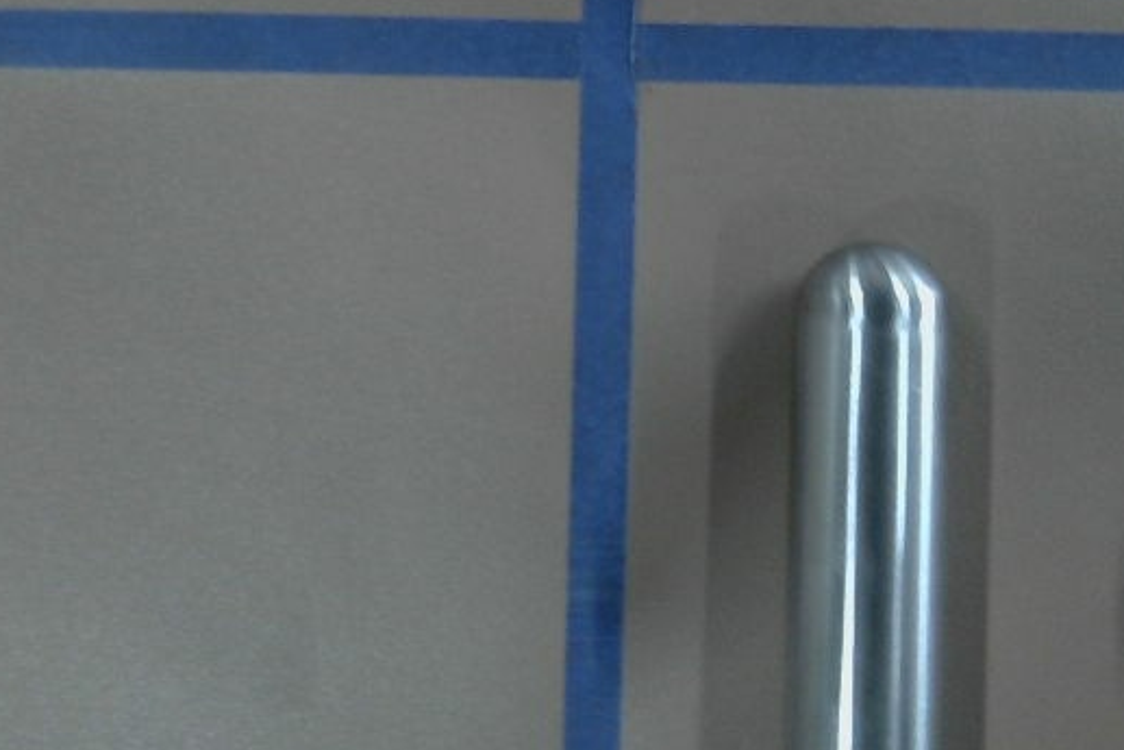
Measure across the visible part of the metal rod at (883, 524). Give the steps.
Physical size ~ 2.4 cm
Edges: (795, 523), (940, 525)
Size in the image = sqrt((940 - 795)**2 + (525 - 523)**2) = 145 px
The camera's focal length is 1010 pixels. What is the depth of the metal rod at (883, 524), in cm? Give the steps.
Depth = focal length * physical size / size in the image = 1010 * 2.4 / 145 = 16.7 cm
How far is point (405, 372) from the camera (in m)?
0.173
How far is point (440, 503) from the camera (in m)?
0.174
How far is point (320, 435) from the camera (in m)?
0.174
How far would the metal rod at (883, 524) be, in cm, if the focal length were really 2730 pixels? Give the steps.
Depth = focal length * physical size / size in the image = 2730 * 2.4 / 145 = 45.2 cm
